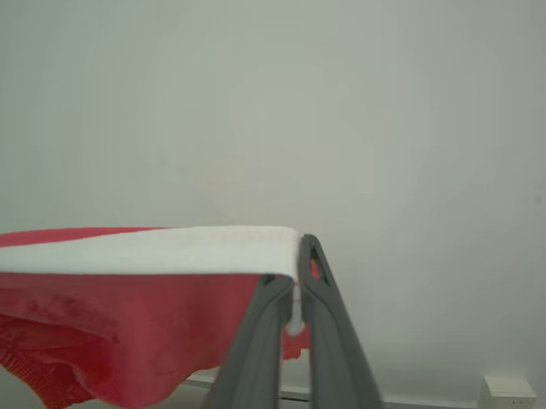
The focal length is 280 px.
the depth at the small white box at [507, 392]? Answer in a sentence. I'd say 44.4 centimeters.
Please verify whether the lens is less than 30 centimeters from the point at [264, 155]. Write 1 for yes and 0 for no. 0
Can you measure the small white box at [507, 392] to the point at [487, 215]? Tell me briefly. Around 37.2 centimeters.
